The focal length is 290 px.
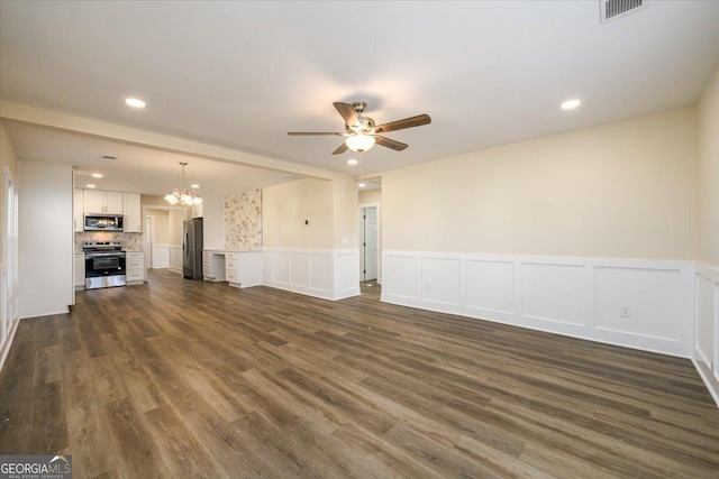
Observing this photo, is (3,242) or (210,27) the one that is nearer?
(210,27)

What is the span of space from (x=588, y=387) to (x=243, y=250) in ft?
22.9

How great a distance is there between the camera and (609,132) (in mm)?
3258

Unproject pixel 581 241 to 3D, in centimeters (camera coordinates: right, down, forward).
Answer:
(269, 3, 347)

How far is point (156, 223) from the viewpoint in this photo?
1091 cm

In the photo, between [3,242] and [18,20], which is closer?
[18,20]

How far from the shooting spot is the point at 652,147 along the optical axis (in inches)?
119

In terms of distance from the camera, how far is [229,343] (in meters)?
3.40

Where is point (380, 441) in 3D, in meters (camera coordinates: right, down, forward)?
(0.13, 1.26, 1.78)

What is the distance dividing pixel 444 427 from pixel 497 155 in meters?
3.58

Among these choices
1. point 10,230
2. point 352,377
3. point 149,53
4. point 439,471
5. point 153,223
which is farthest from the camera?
point 153,223

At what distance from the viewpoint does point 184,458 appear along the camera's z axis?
164 cm

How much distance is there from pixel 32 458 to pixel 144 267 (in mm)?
7336

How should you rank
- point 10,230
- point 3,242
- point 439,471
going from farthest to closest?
point 10,230, point 3,242, point 439,471

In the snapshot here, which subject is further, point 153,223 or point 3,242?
point 153,223

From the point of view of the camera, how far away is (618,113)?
3.00m

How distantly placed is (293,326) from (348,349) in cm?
114

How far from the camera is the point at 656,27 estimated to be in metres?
1.77

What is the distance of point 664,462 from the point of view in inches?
62.6

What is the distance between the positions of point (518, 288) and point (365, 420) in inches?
117

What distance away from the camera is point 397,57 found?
2031 mm

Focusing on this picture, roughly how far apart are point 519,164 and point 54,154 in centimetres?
666

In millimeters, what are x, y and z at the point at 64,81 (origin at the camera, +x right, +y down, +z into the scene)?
(-2346, -1260, 2277)
